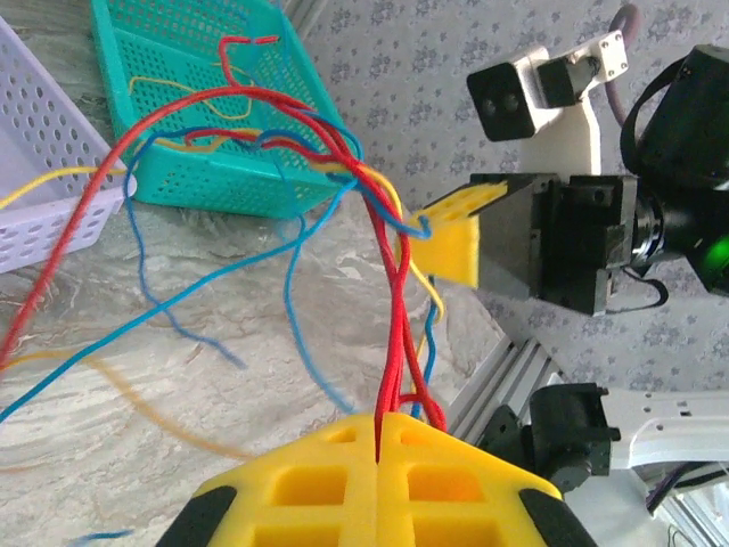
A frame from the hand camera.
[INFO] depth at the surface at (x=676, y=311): 653 millimeters.
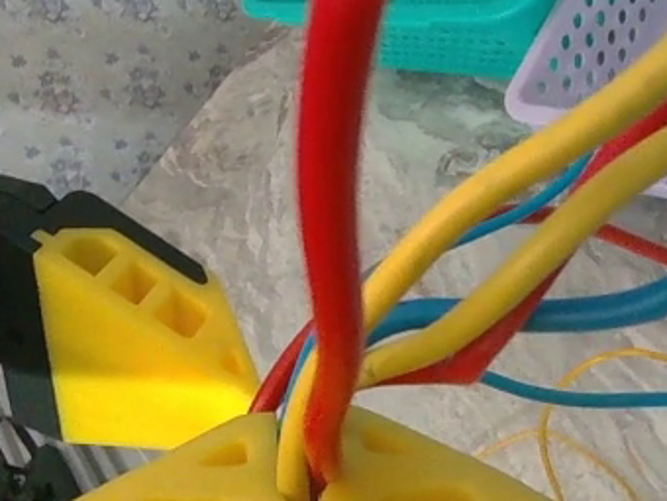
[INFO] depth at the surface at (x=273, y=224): 565 millimeters.
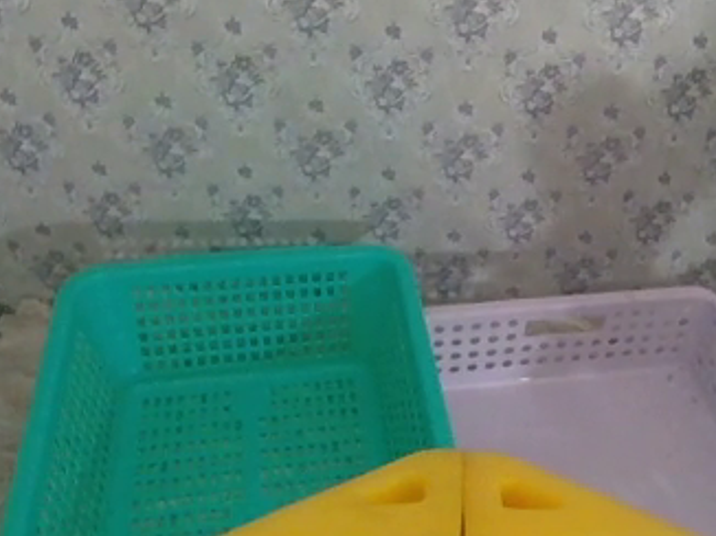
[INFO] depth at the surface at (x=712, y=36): 612 millimeters.
